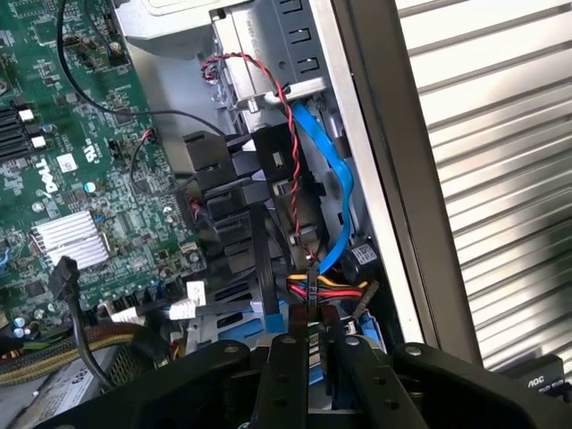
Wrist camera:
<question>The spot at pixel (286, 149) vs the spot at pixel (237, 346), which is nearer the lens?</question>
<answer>the spot at pixel (237, 346)</answer>
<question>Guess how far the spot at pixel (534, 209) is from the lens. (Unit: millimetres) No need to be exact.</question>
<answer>roughly 414 mm</answer>
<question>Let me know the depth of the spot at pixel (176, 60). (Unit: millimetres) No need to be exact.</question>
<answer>roughly 303 mm</answer>
